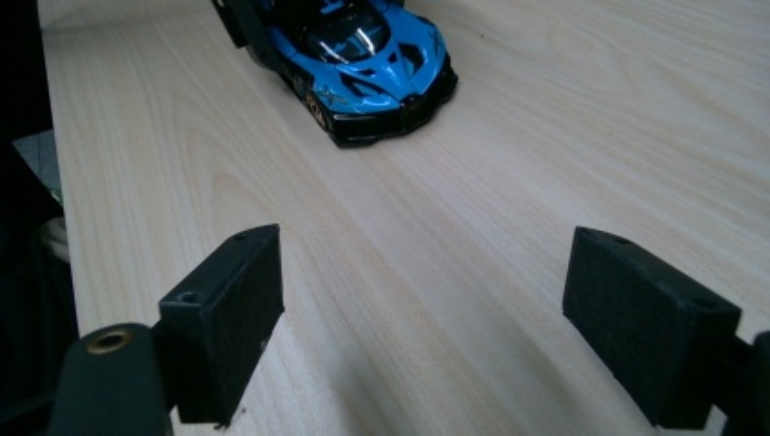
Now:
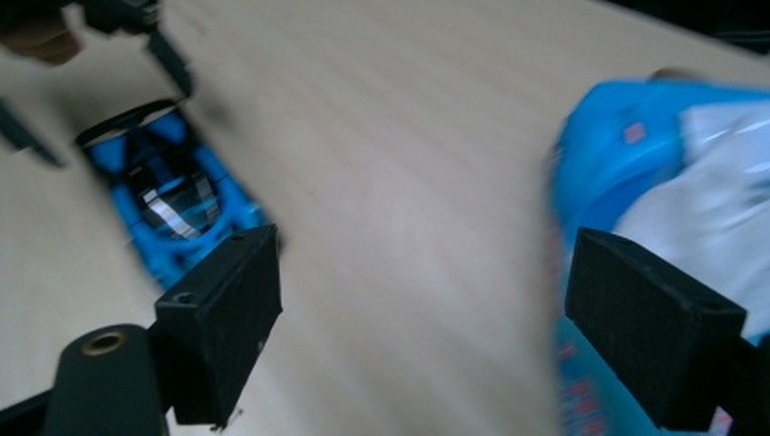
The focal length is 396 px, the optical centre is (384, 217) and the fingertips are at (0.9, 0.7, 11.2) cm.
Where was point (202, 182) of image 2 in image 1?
[363, 12]
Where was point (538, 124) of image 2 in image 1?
out of view
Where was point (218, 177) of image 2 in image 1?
[383, 8]
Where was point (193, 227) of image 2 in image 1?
[358, 52]
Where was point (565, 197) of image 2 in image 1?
out of view
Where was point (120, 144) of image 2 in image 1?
out of view
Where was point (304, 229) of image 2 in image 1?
[475, 73]
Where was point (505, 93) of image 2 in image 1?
out of view
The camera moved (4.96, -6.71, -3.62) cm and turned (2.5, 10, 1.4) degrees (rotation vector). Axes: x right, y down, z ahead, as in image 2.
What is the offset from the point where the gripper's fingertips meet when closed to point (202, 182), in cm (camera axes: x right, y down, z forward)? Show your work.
Same point in image 1: (363, 12)
Lens distortion: small
Without the rotation = (363, 12) rotated by (-2.5, -10, -1.4) degrees = (289, 30)
Shift in y = 30 − 182 = -152 px
Pixels from centre = 30 − 217 = -187 px
Depth = (focal length × move down − pixels from centre × move ahead) ÷ shift = (396 × (-6.71) − (-187) × (-3.62)) ÷ (-152) = (-2657.16 − 676.94) ÷ (-152) = -3334.1 ÷ (-152) = 21.9 cm
Right of the camera = (x − centre x) × depth ÷ focal length = (202 − 384) × 21.9 ÷ 396 = -10.1 cm
Down from the camera = (y − centre y) × depth ÷ focal length = (182 − 217) × 21.9 ÷ 396 = -1.9 cm
Offset = (right, down, depth) − fingertips = (-10.1, -1.9, 21.9) − (0.9, 0.7, 11.2) = (-11.0, -2.6, 10.7) cm
If I closed now, would that point be between the fingertips? no
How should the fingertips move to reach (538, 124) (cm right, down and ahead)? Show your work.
Same point in image 1: out of view, so can't triangulate
Estimated depth ≈ 27.9 cm
Right of the camera = (x − centre x) × depth ÷ focal length = (538 − 384) × 27.9 ÷ 396 = 10.8 cm
Down from the camera = (y − centre y) × depth ÷ focal length = (124 − 217) × 27.9 ÷ 396 = -6.6 cm
Offset = (right, down, depth) − fingertips = (10.8, -6.6, 27.9) − (0.9, 0.7, 11.2) = (9.9, -7.3, 16.7) cm
If I closed now, would that point be between the fingertips? no
